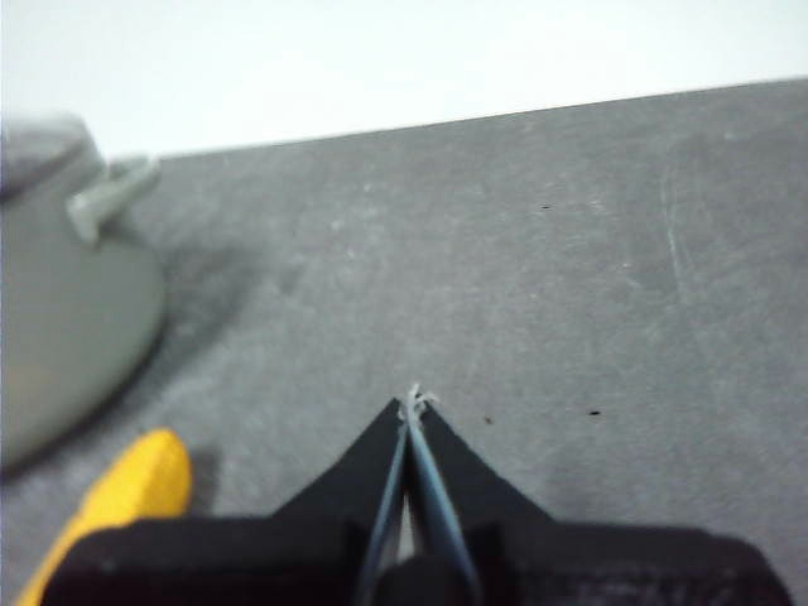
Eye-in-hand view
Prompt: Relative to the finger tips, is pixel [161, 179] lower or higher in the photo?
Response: higher

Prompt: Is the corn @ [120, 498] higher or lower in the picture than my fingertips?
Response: lower

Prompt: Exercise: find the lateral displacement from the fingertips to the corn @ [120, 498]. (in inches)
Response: 4.8 in left

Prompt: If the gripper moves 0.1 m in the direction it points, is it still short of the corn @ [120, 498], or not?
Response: no

